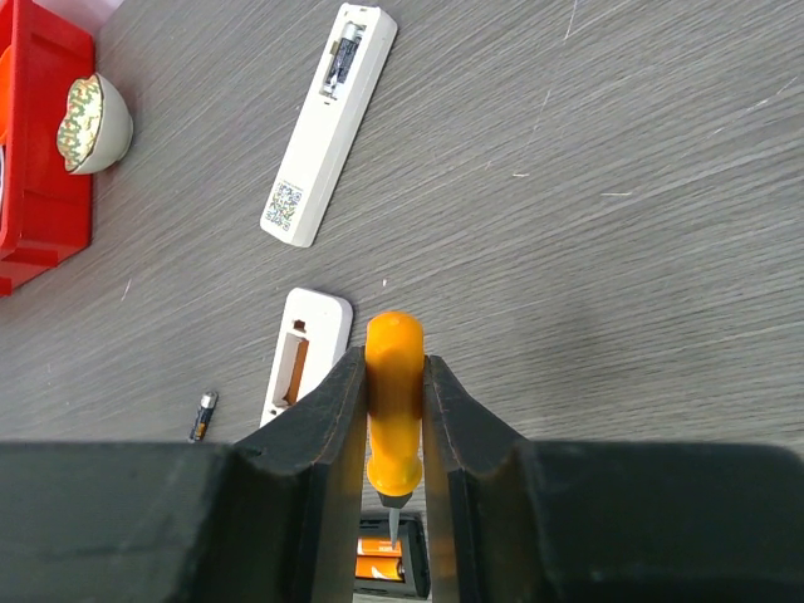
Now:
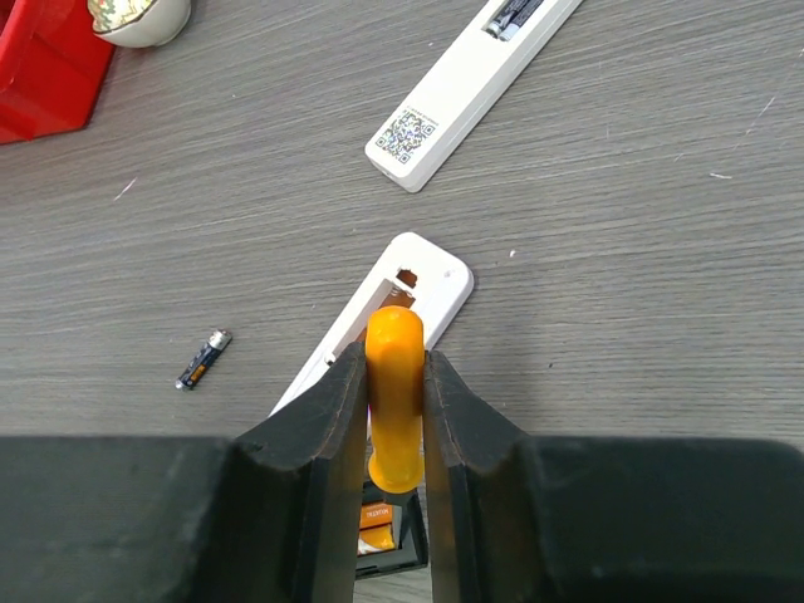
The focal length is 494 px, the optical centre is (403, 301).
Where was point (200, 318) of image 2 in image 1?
[195, 384]
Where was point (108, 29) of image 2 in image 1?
[78, 163]
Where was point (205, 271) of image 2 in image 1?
[190, 346]
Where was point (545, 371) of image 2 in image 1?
hidden
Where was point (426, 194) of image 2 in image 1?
[318, 245]
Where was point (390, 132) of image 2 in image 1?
[273, 205]
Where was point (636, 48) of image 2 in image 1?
[442, 69]
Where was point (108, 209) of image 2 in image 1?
[119, 309]
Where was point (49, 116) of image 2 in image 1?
[60, 246]
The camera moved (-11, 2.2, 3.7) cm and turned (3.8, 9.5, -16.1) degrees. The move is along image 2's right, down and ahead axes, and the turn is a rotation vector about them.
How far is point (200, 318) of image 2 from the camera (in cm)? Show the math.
Same point in image 1: (195, 384)
Lens distortion: small
With the camera's turn undone = (195, 384) rotated by (-3.8, -9.5, 16.1) degrees = (67, 347)
Parallax in x = 67 − 200 = -133 px
Pixels from centre = 67 − 403 = -336 px
Depth = (focal length × move right − pixels from centre × move ahead) ÷ parallax = (494 × (-11) − (-336) × 3.7) ÷ (-133) = (-5434 − (-1243.2)) ÷ (-133) = -4190.8 ÷ (-133) = 31.5 cm
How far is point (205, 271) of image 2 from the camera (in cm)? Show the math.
Same point in image 1: (190, 346)
Lens distortion: small
With the camera's turn undone = (190, 346) rotated by (-3.8, -9.5, 16.1) degrees = (75, 305)
Parallax in x = 75 − 205 = -130 px
Pixels from centre = 75 − 403 = -328 px
Depth = (focal length × move right − pixels from centre × move ahead) ÷ parallax = (494 × (-11) − (-328) × 3.7) ÷ (-130) = (-5434 − (-1213.6)) ÷ (-130) = -4220.4 ÷ (-130) = 32.5 cm
